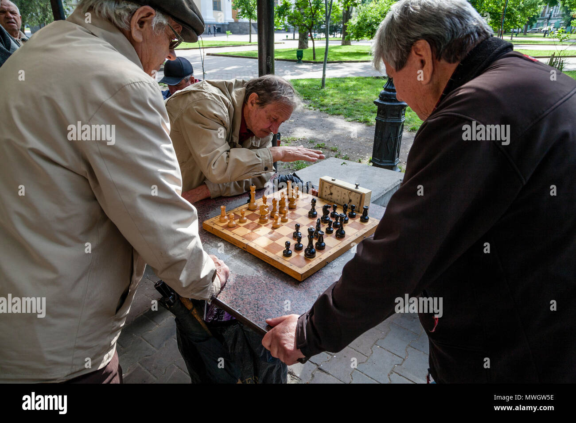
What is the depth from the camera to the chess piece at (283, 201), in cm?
243.9
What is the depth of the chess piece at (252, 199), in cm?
253.3
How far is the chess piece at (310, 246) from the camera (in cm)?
191.2
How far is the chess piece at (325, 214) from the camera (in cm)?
228.7
